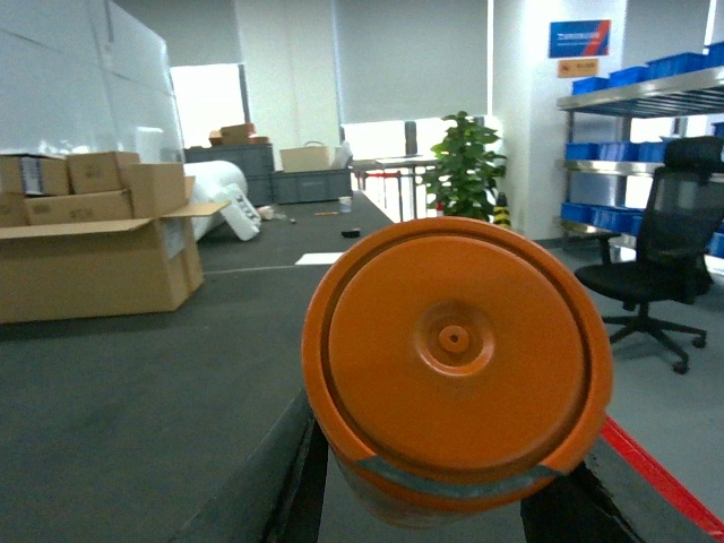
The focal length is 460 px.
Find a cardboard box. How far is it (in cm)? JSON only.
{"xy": [96, 172], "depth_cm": 114.1}
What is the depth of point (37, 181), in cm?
112.7
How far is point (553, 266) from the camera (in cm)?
6.9
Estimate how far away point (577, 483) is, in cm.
7.5
